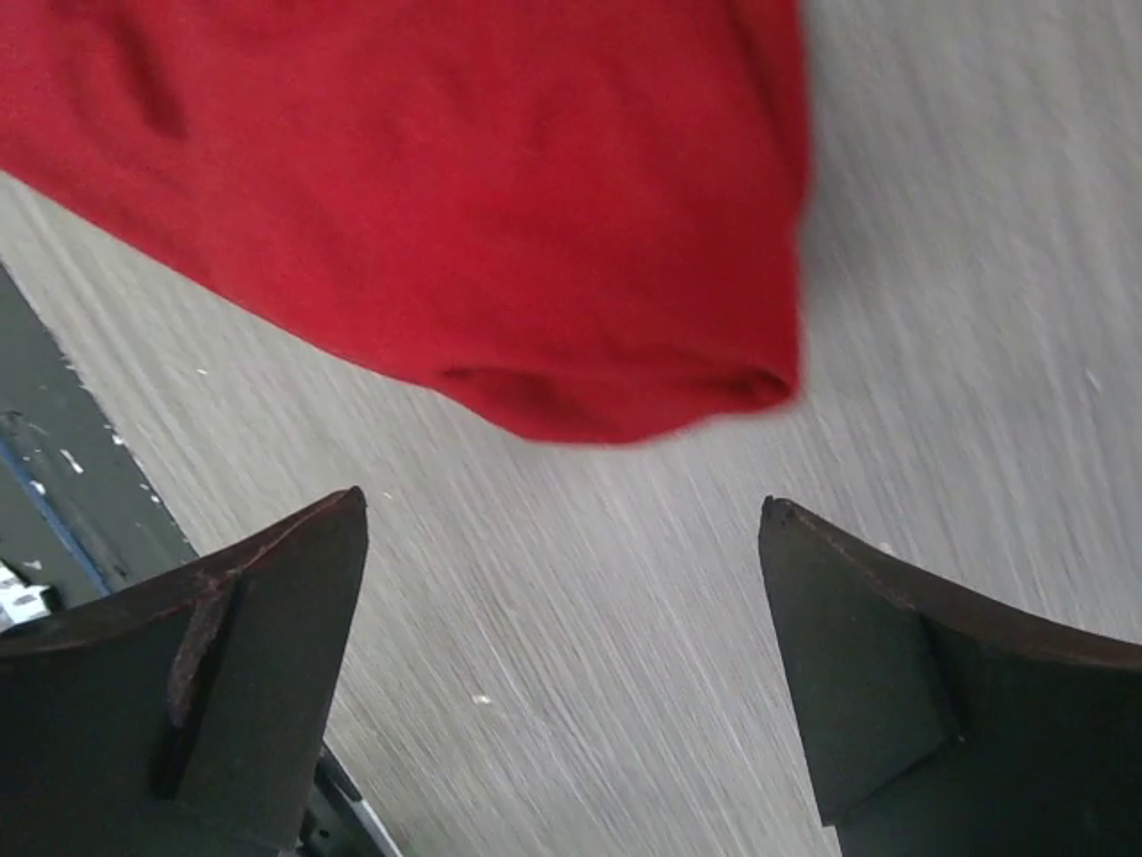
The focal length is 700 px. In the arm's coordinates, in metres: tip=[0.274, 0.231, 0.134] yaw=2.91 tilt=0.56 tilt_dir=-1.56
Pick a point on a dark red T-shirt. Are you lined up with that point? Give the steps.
Dark red T-shirt: at (525, 206)
Where the gripper would land: (601, 405)
Offset right in the image ≈ -0.022 m
Offset up in the image ≈ 0.060 m
Image right, in the arm's axes = (cos(yaw), sin(yaw)) = (cos(2.91), sin(2.91)) = (-0.973, 0.230)
Image up, in the arm's axes = (-sin(yaw), cos(yaw)) = (-0.230, -0.973)
Move = offset right × image right + offset up × image up = -0.022 × (-0.973, 0.230) + 0.060 × (-0.230, -0.973) = (0.008, -0.063) m
Target = tip + move = (0.274, 0.231) + (0.008, -0.063) = (0.282, 0.168) m
Length of the move = √(0.008² + (-0.063)²) = 0.064 m
Lined up (within 0.02 m)? 0.064 ≥ 0.02, so no
